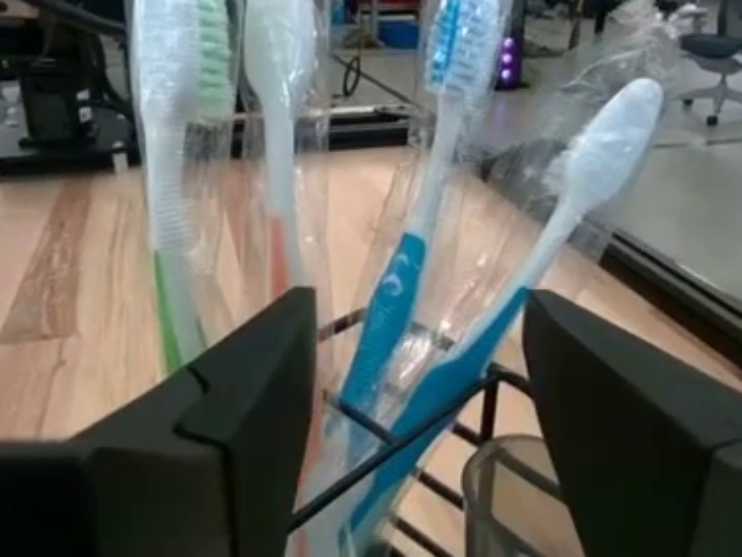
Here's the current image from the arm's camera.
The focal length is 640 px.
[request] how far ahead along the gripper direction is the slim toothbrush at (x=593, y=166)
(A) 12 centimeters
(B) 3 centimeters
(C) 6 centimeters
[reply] (B)
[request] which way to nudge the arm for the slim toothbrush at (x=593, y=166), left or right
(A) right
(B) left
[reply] (A)
